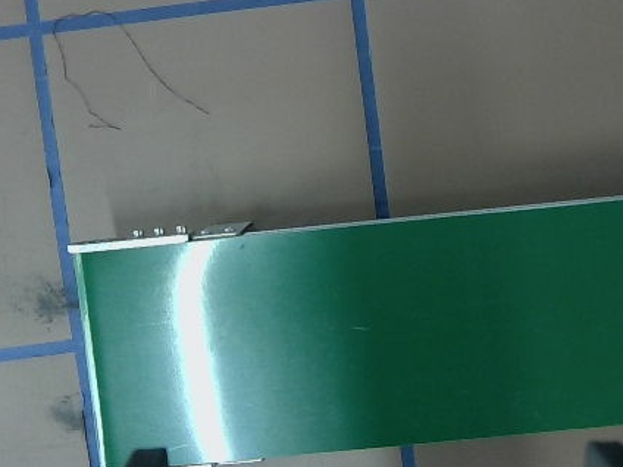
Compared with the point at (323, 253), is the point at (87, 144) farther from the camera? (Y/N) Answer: Y.
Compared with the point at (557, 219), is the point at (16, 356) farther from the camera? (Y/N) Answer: Y.
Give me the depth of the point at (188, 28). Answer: 500mm.
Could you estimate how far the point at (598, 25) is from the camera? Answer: 490mm.
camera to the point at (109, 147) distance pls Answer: 511mm.
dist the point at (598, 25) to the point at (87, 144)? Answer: 389mm.
